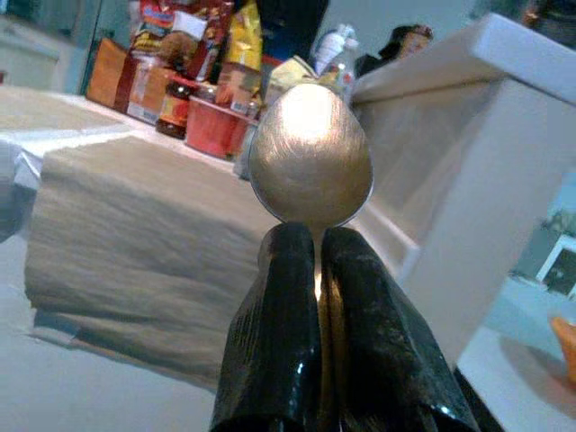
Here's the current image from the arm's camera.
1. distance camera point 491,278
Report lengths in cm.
34.8 cm.
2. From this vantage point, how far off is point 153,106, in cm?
72.0 cm.
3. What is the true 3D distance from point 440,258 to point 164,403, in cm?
33.3 cm.
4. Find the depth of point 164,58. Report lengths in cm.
70.7 cm.
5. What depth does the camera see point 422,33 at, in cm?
69.4 cm.
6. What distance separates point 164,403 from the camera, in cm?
40.0 cm.
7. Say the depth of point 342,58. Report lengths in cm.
73.1 cm.
